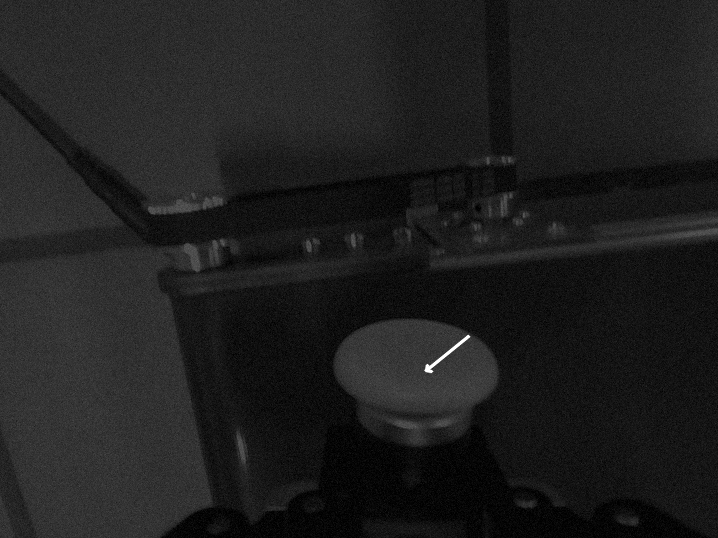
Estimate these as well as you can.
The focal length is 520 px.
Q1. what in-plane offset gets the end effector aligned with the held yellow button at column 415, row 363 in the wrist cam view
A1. Right: 0.1 cm; up: 3.7 cm.

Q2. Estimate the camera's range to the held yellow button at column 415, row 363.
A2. About 13.3 cm.

